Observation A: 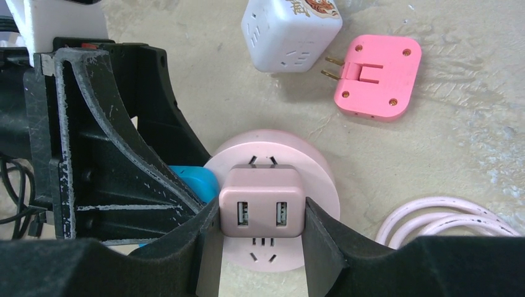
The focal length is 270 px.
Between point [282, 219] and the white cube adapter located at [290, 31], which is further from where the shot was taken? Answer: the white cube adapter located at [290, 31]
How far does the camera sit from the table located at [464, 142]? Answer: about 190 millimetres
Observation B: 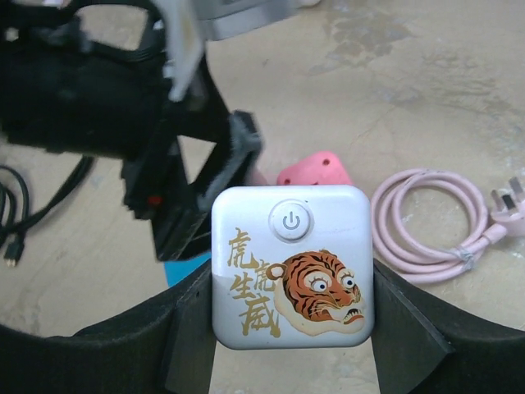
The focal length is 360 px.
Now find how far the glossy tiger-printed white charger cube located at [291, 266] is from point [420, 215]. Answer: about 214 millimetres
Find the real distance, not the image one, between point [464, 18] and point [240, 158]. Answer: about 333 millimetres
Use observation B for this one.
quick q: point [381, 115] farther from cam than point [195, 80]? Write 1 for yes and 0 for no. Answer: 1
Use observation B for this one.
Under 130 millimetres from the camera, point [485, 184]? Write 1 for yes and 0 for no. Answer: 0
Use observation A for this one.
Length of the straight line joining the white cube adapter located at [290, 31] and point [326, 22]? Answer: about 28 millimetres
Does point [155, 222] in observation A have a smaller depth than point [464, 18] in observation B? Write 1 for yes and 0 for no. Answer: 1
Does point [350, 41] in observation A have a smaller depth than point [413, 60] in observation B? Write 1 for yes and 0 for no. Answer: 1
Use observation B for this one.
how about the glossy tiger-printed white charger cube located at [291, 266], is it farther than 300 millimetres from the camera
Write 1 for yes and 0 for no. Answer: 0
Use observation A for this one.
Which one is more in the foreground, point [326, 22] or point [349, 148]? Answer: point [326, 22]
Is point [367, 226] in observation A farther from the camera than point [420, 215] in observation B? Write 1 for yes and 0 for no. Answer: 0
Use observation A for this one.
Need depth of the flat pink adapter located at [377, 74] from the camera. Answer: about 206 millimetres
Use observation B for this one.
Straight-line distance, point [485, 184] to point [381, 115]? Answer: about 114 millimetres
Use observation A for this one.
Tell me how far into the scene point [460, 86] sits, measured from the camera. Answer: about 197 millimetres
